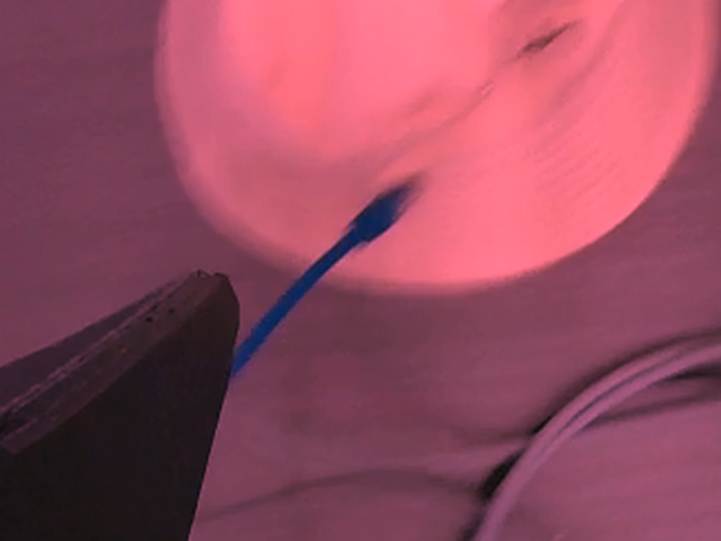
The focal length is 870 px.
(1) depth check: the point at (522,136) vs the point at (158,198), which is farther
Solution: the point at (158,198)
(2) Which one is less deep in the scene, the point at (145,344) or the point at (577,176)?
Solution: the point at (145,344)
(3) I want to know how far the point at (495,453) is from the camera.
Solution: 413 millimetres
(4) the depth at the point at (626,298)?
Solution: 408 millimetres
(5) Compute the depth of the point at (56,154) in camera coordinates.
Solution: 468 millimetres
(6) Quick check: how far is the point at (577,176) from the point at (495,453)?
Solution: 136 millimetres
